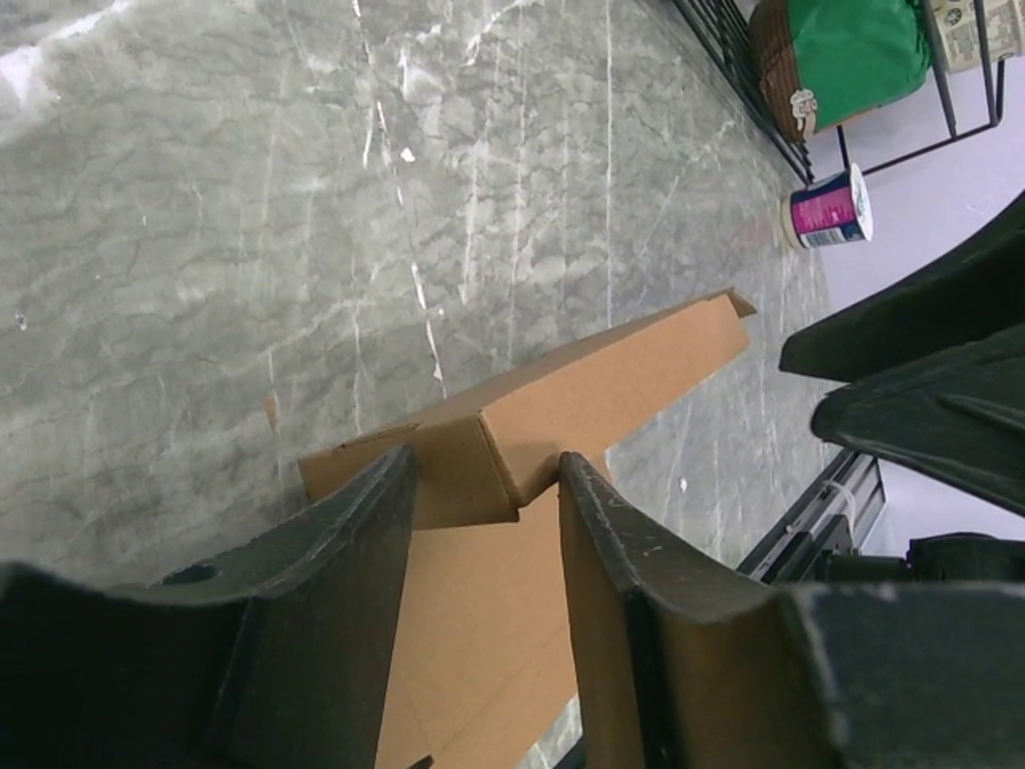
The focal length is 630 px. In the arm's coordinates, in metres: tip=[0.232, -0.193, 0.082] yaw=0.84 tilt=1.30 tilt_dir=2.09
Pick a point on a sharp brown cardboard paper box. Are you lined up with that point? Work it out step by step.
Sharp brown cardboard paper box: at (482, 660)
Spot straight below the gripper: (485, 463)
Error right in the image: about 0.078 m
Error up in the image: about -0.059 m
Image right, in the arm's axes = (cos(yaw), sin(yaw)) = (cos(0.84), sin(0.84)) = (0.667, 0.745)
Image up, in the arm's axes = (-sin(yaw), cos(yaw)) = (-0.745, 0.667)
Move = error right * image right + error up * image up = 0.078 * (0.667, 0.745) + (-0.059) * (-0.745, 0.667) = (0.096, 0.019) m
Goal = tip + move = (0.232, -0.193) + (0.096, 0.019) = (0.328, -0.174) m
Distance to move = sqrt(0.096^2 + 0.019^2) = 0.098 m
Lined up (within 0.02 m)? 0.098 >= 0.02, so no
